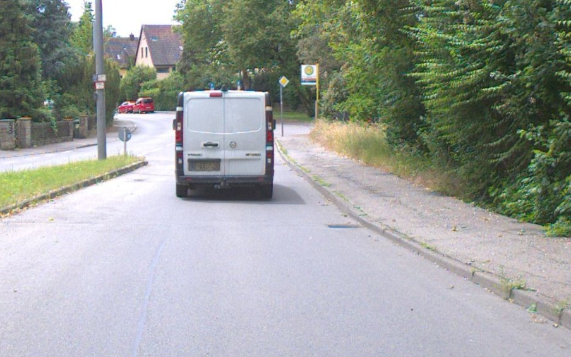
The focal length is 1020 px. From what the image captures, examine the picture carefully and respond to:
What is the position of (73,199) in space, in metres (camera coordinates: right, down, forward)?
(-3.87, 0.37, 18.54)

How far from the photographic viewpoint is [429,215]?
1517 centimetres

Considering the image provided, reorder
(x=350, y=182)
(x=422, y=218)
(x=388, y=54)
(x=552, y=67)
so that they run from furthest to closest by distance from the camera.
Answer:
(x=388, y=54) → (x=350, y=182) → (x=422, y=218) → (x=552, y=67)

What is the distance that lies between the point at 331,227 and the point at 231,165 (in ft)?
12.5

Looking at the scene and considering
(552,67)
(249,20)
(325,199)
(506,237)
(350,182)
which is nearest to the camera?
(506,237)

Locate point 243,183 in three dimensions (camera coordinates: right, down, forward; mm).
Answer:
(-747, 82, 18163)

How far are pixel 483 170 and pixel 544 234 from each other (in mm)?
5271

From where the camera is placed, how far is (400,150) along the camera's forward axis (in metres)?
25.5

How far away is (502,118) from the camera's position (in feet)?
53.6

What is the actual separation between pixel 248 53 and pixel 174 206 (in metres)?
61.0

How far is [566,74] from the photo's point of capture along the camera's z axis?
12.9 m

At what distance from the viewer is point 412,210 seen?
51.9ft

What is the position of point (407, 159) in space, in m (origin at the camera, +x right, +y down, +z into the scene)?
(2.62, -0.39, 22.09)

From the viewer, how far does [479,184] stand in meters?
18.4

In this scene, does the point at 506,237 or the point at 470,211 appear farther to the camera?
the point at 470,211

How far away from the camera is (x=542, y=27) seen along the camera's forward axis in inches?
550

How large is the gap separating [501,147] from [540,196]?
2526mm

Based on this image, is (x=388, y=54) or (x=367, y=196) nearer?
(x=367, y=196)

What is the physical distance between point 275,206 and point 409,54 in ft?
20.7

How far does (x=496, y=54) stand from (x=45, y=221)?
273 inches

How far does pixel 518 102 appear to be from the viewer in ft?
47.6

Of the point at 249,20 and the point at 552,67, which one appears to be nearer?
the point at 552,67

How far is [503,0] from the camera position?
15524 millimetres
